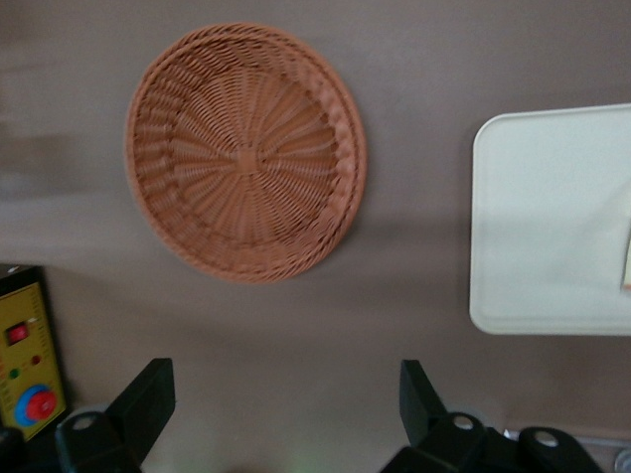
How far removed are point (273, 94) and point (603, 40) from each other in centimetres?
35.4

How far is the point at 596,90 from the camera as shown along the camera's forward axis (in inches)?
16.03

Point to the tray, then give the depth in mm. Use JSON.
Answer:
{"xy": [539, 226], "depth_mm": 450}

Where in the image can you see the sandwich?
[628,258]

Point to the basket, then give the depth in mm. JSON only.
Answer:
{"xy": [245, 152], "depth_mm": 482}

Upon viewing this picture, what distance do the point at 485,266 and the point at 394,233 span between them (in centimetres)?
11.9

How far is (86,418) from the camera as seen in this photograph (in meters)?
0.106

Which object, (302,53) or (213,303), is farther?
(213,303)

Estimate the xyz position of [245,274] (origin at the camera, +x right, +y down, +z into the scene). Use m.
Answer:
(-0.087, 0.048, 0.482)

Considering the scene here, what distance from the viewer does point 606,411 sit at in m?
0.490

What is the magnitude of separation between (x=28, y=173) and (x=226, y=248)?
32.4 centimetres

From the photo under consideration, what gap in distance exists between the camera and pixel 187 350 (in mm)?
589

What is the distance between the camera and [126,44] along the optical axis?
1.611 ft

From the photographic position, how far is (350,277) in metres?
0.510

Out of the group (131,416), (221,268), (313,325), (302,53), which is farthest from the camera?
(313,325)

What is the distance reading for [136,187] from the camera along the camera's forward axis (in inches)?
18.70

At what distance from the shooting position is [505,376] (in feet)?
1.653

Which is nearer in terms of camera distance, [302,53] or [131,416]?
[131,416]

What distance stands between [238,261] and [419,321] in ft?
0.820

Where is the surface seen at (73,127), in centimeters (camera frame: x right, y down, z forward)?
(-33.4, -15.0, 53.3)
